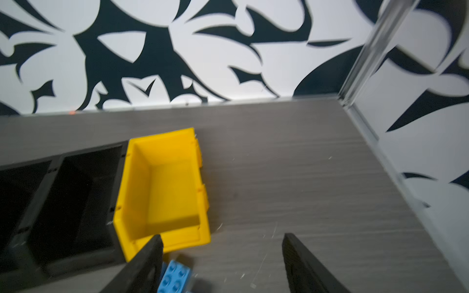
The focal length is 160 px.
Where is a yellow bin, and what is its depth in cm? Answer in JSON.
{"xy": [162, 205], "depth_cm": 29.7}
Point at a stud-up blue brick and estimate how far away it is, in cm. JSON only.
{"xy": [176, 276], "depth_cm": 23.0}
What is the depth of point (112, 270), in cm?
25.1
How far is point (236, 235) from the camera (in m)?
0.272
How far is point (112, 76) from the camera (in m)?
0.461
